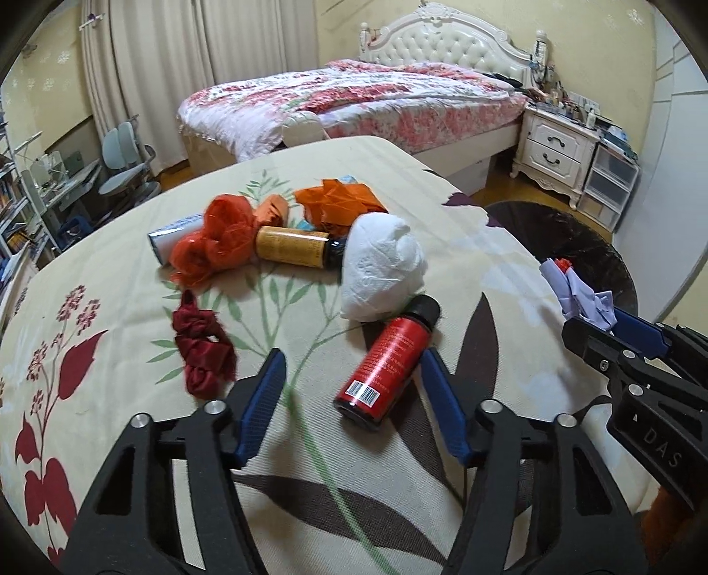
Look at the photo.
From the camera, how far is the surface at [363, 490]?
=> ~93 millimeters
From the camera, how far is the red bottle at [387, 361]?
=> ~113 millimeters
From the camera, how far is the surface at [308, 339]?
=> ~147 millimeters
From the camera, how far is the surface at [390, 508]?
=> ~87 millimeters
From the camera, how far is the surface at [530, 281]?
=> ~172 millimeters
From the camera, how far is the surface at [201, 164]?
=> ~1576 millimeters
